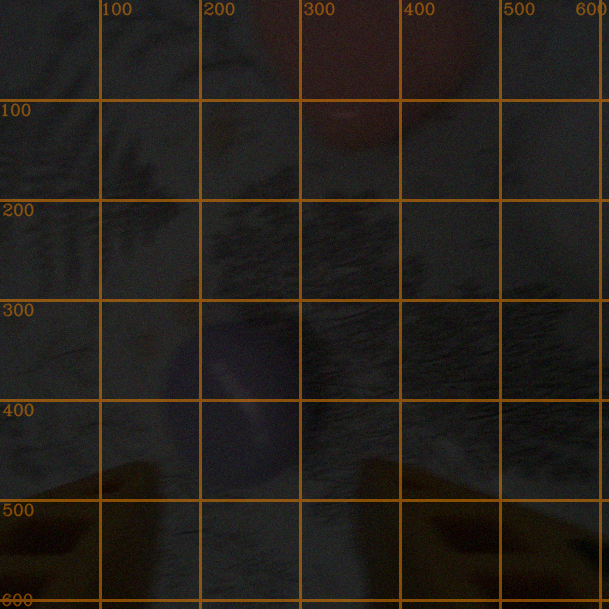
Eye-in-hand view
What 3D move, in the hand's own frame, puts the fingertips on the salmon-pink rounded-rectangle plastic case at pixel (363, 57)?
Right: 2.4cm, up: 7.2cm and forward: 6.1cm

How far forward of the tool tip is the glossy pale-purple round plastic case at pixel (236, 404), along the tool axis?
4.4cm

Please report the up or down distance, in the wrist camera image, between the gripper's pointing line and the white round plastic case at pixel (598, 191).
Up: 5.0cm

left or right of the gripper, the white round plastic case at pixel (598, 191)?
Right

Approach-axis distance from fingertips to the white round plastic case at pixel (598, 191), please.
2.4cm

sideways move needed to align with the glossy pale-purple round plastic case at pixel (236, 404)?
Left: 0.6cm

